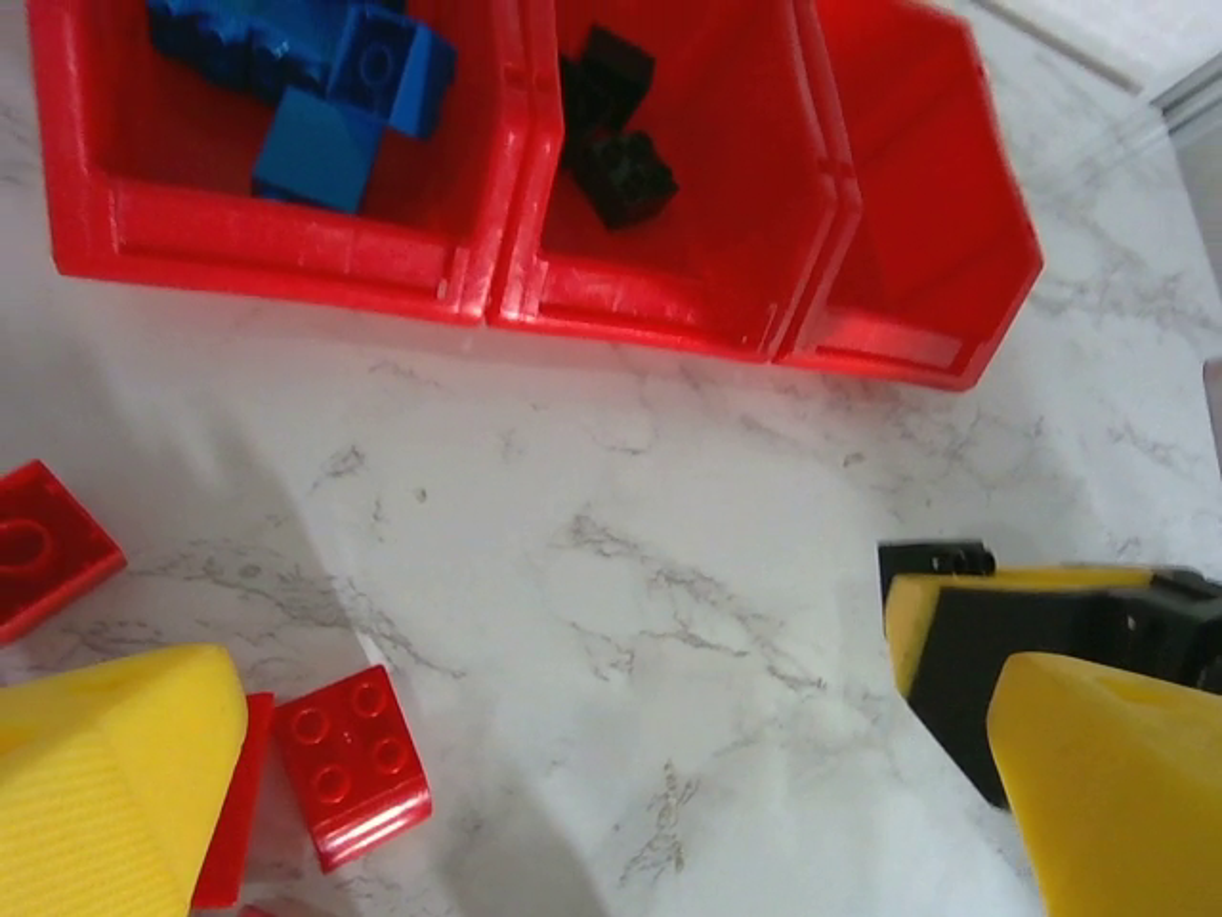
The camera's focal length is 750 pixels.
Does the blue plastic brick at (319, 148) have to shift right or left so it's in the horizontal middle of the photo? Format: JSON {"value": "right"}
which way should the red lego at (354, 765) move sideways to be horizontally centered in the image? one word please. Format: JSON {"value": "right"}
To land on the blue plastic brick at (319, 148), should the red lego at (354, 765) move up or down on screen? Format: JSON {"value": "up"}
